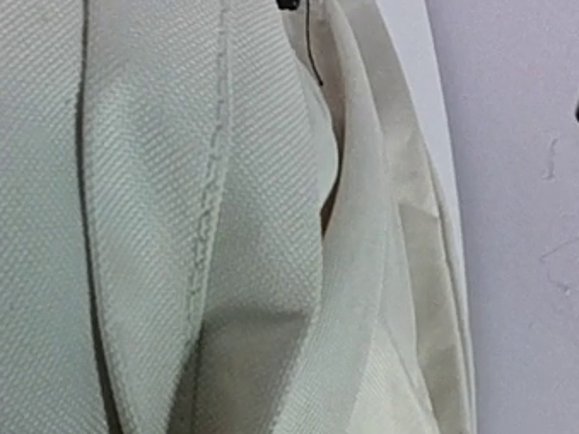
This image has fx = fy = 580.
Estimate depth: the surface at (516, 209). Report lengths in millimetres. -> 613
The surface at (482, 282) further away than the surface at (175, 185)? -> Yep
Calculate the distance from the surface at (516, 209) to the surface at (9, 216). Report lengths in millimetres. -> 613
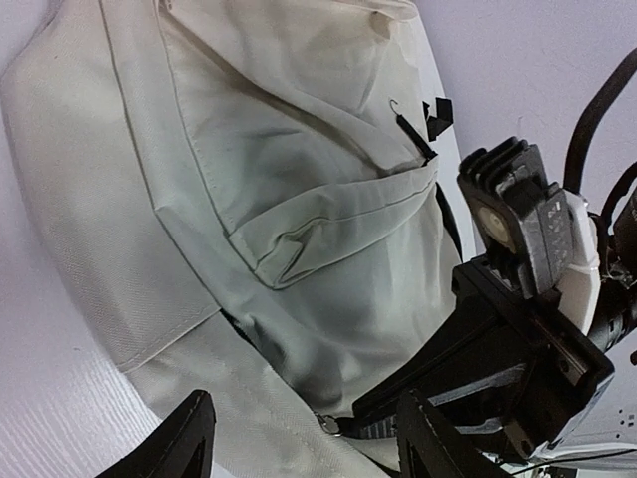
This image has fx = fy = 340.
Estimate depth: the surface at (289, 168). Report lengths in millimetres. -> 182
The surface at (342, 292) further away than the surface at (514, 439)? -> Yep
Calculate the distance from the surface at (380, 15) to the surface at (342, 292). Report lengths in millimetres. -> 255
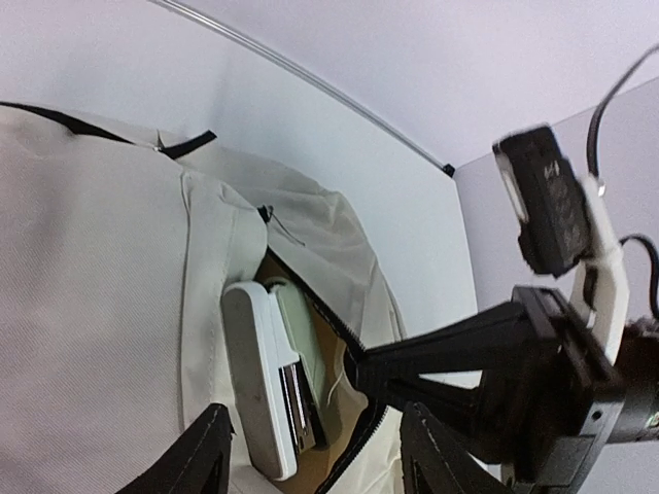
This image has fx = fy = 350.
Estimate depth: the surface at (454, 180). Report lengths in millimetres. -> 751
The surface at (561, 114) further away than the surface at (126, 20)? -> Yep
Calculate the distance from the surface at (244, 36) to the surface at (239, 35). Report lengths in millimetres. -> 9
